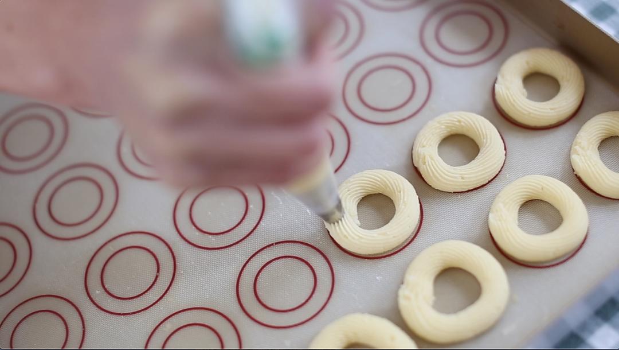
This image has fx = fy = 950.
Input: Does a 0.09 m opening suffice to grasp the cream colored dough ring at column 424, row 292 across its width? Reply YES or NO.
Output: YES
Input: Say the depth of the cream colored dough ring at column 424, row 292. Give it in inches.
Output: about 17.7 in
